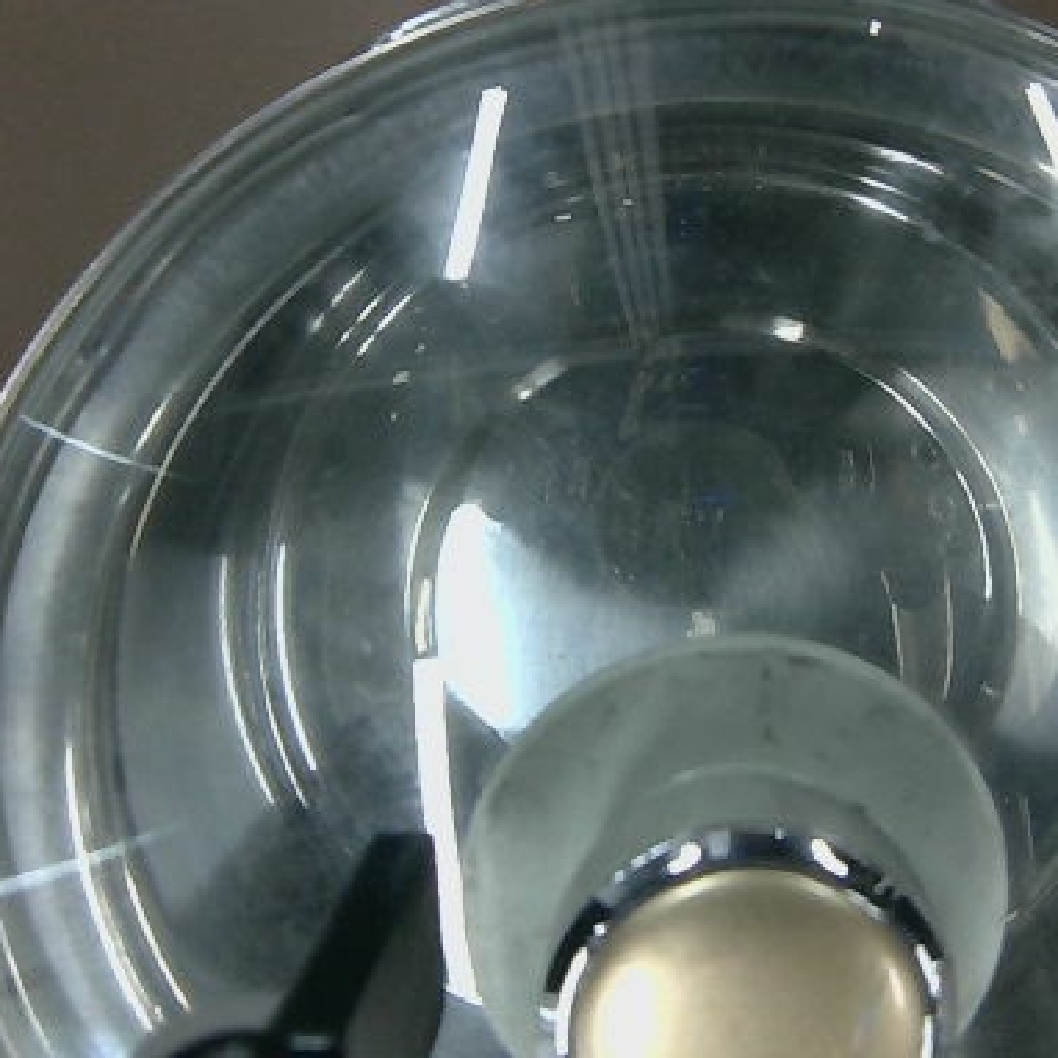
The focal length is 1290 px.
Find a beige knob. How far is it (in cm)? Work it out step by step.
Position in the image: (749, 962)
Edges: (588, 962), (915, 962)
Span in pixels = 915 - 588 = 327 px
True span ~ 3.5 cm
Depth = focal length * true span / span in pixels = 1290 * 3.5 / 327 = 13.8 cm
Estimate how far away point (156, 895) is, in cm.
20.4
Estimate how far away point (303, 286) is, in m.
0.198
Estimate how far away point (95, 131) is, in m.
0.311
